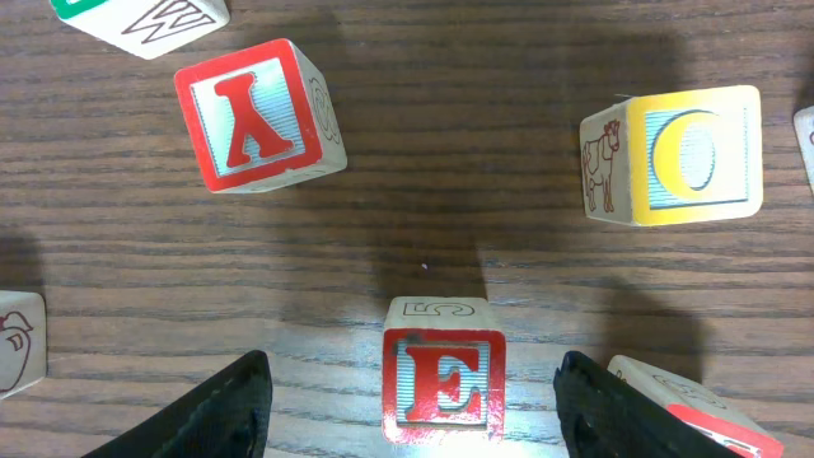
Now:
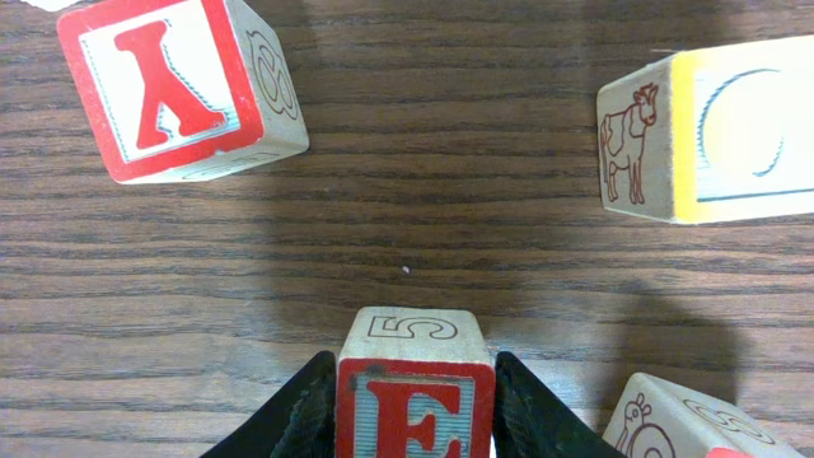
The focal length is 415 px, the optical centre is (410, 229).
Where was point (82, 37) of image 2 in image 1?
[191, 85]
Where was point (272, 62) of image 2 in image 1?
[323, 101]
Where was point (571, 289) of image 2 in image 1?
[561, 284]
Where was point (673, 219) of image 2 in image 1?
[633, 223]
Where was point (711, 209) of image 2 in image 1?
[660, 215]
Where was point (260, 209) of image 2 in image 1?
[306, 216]
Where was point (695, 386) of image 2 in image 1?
[666, 367]
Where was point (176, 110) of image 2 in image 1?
[257, 138]
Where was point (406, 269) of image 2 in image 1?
[425, 266]
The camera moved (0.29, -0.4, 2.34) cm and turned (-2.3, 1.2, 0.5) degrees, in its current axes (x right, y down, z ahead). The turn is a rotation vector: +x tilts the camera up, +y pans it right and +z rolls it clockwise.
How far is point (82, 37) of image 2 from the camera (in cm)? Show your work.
Same point in image 1: (191, 85)
Lens distortion: small
With the camera's turn undone = (191, 85) rotated by (2.3, -1.2, -0.5) degrees = (175, 66)
Disparity in x = 175 - 82 = 93 px
Pixels from centre = 175 - 410 = -235 px
Depth = (focal length · move right - pixels from centre · move ahead) / disparity = (415 · 0.29 - (-235) · 2.34) / 93 = (120.35 - (-549.9)) / 93 = 670.25 / 93 = 7.2 cm
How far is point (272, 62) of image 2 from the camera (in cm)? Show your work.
Same point in image 1: (323, 101)
Lens distortion: small
With the camera's turn undone = (323, 101) rotated by (2.3, -1.2, -0.5) degrees = (311, 83)
Disparity in x = 311 - 272 = 39 px
Pixels from centre = 311 - 410 = -99 px
Depth = (focal length · move right - pixels from centre · move ahead) / disparity = (415 · 0.29 - (-99) · 2.34) / 39 = (120.35 - (-231.66)) / 39 = 352.01 / 39 = 9.0 cm
